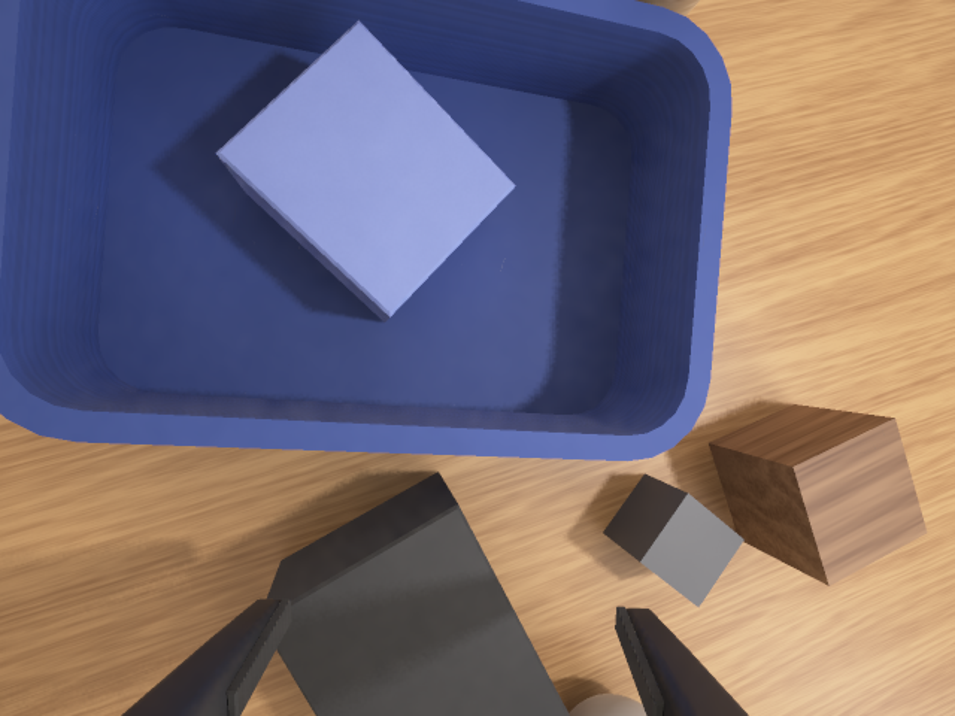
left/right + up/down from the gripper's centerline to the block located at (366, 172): 0.9 inches to the left and 4.2 inches up
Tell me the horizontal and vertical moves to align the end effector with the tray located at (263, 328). 2.5 inches to the left and 2.5 inches up
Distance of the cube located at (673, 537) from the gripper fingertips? 3.3 inches
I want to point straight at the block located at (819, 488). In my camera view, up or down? up
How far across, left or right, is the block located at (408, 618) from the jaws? 0.5 inches to the left
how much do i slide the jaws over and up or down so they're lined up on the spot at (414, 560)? 0.4 inches to the left and 0.2 inches up
